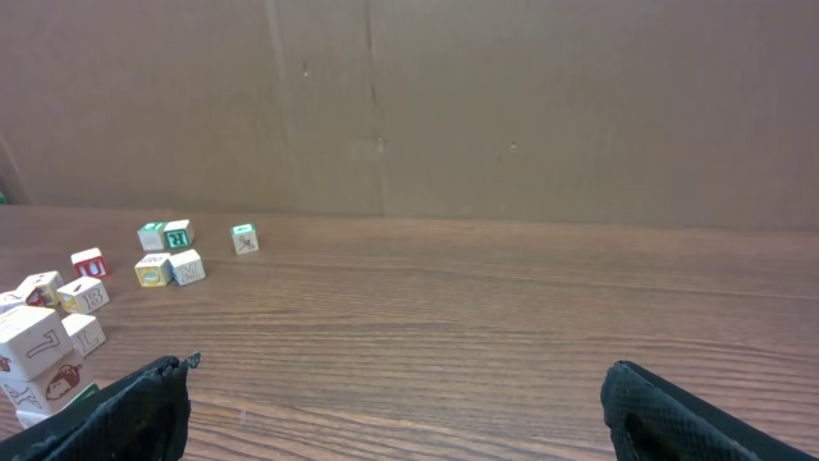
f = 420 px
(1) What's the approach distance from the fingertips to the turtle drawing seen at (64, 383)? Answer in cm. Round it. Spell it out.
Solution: fifteen centimetres
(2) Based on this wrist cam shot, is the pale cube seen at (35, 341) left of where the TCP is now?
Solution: yes
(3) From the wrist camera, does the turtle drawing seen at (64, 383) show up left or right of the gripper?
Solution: left
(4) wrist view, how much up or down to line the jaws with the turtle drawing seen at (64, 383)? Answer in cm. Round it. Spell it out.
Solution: down by fifteen centimetres
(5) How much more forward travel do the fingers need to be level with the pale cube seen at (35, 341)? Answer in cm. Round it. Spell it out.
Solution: fourteen centimetres
